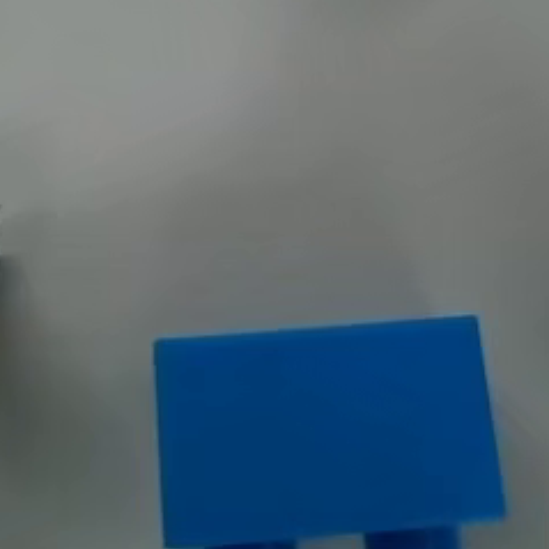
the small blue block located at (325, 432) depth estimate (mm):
79
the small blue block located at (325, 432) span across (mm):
18
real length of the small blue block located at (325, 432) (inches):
1.2
